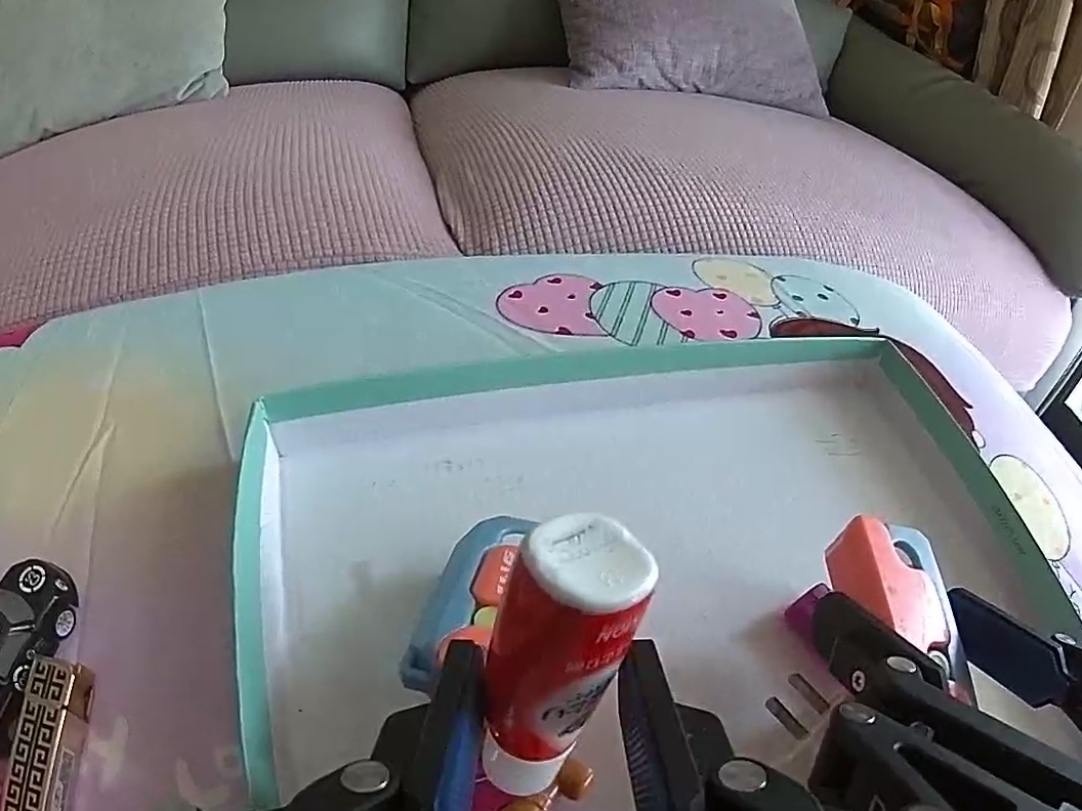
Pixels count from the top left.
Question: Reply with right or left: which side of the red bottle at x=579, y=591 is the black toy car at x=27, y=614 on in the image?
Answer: left

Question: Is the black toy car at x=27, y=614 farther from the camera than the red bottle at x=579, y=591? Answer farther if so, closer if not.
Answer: farther

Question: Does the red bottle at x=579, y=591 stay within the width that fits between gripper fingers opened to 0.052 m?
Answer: Yes

